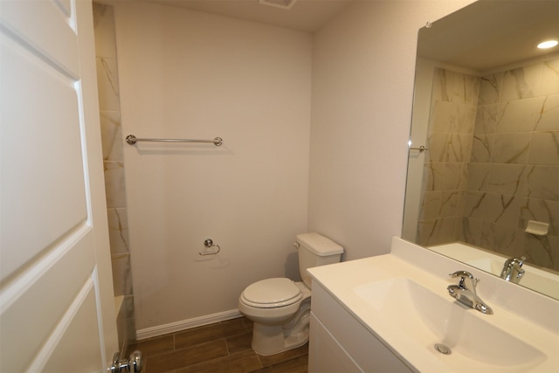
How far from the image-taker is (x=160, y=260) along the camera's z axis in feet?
6.09

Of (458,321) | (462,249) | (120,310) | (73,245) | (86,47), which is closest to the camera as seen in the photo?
(73,245)

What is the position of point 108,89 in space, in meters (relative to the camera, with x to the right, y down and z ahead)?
(-1.11, -0.63, 1.61)

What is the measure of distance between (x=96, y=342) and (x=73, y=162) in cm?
44

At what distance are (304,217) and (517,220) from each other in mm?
1515

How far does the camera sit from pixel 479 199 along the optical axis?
102 centimetres

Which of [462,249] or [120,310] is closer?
[462,249]

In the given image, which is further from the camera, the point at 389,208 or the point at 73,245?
the point at 389,208

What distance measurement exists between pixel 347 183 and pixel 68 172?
4.94 feet

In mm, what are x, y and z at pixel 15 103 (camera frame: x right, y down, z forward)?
(-354, -111, 332)

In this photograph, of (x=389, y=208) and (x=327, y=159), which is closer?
(x=389, y=208)

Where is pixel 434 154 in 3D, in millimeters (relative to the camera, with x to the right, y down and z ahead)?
(739, -154, 1183)

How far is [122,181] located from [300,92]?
151cm

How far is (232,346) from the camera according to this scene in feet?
5.97

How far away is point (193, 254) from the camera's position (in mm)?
1944

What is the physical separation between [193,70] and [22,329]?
1802 millimetres

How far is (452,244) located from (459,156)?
39cm

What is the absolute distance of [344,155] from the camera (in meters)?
1.73

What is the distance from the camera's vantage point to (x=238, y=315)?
2141mm

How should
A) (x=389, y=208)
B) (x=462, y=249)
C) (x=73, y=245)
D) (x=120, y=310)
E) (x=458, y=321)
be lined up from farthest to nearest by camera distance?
(x=120, y=310) → (x=389, y=208) → (x=462, y=249) → (x=458, y=321) → (x=73, y=245)

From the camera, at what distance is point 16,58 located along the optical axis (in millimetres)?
332

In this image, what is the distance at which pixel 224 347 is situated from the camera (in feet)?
5.94

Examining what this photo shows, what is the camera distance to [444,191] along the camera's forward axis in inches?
45.6
